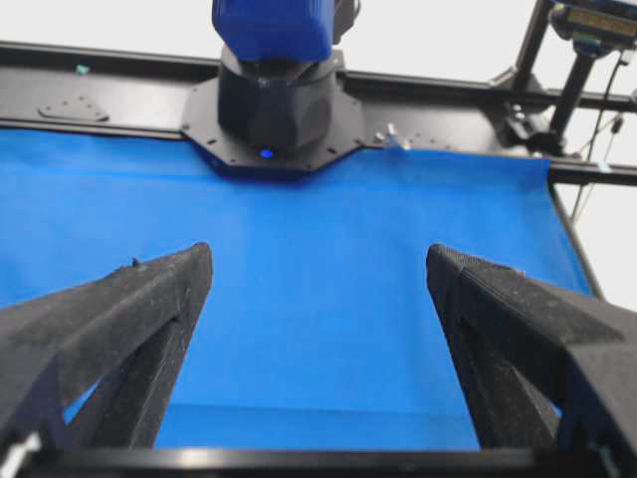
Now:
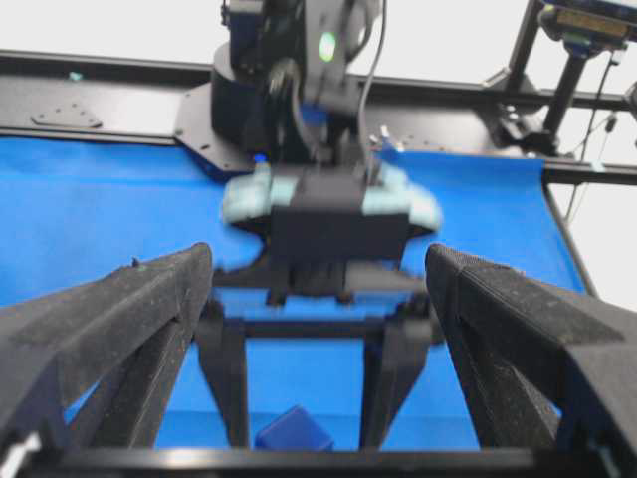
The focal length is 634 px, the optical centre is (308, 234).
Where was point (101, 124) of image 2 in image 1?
[108, 118]
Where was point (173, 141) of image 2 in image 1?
[180, 136]
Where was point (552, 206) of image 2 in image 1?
[558, 206]
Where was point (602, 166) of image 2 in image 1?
[608, 167]
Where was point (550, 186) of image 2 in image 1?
[557, 186]
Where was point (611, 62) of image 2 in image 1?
[620, 62]
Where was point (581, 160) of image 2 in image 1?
[587, 161]
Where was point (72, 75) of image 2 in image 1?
[79, 68]
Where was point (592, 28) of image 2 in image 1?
[602, 27]
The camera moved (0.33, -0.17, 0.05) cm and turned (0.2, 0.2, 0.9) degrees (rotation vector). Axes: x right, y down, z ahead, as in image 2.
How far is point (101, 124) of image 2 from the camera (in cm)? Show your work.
Same point in image 1: (108, 118)
Lens distortion: small
Without the rotation = (108, 118) rotated by (-0.2, -0.2, -0.9) degrees = (104, 123)
Parallax in x = 104 - 101 = 3 px, too small to triangulate
Depth ≈ 72.2 cm
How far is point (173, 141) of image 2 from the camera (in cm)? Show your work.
Same point in image 1: (180, 136)
Lens distortion: small
Without the rotation = (180, 136) rotated by (-0.2, -0.2, -0.9) degrees = (176, 140)
Parallax in x = 176 - 173 = 3 px, too small to triangulate
Depth ≈ 68.4 cm
